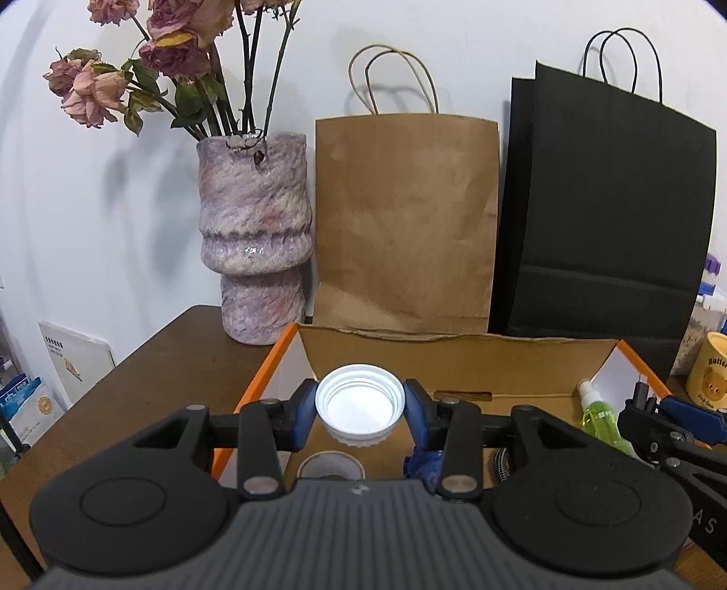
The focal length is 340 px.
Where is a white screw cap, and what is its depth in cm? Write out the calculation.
Location: (360, 409)
Edge pixels: (316, 405), (404, 405)
Span in the image = 404 - 316 = 88 px
Actual span ~ 3.4 cm
Depth = focal length * actual span / span in the image = 340 * 3.4 / 88 = 13.1 cm
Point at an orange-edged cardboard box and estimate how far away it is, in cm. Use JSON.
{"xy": [268, 368], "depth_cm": 23.3}
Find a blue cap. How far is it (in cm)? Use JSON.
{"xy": [420, 465], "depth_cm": 21.4}
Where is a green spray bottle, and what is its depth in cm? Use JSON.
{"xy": [600, 418], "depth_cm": 23.0}
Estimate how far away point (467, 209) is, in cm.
32.9
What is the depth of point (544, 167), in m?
0.258
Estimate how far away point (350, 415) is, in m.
0.126
